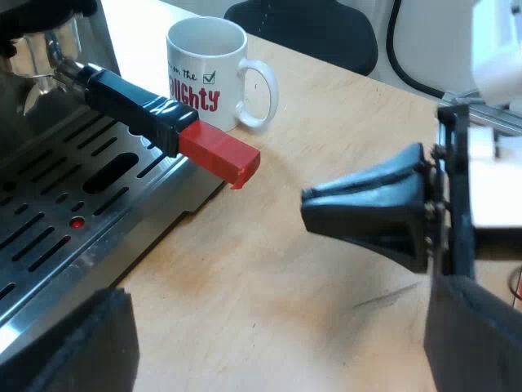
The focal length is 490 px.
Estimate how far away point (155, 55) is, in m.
0.638
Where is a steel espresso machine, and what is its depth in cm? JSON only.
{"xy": [49, 229], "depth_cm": 35.7}
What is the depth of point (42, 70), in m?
0.314
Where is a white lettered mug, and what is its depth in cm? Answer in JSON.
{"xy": [208, 69], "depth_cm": 47.5}
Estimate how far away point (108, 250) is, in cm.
35.5
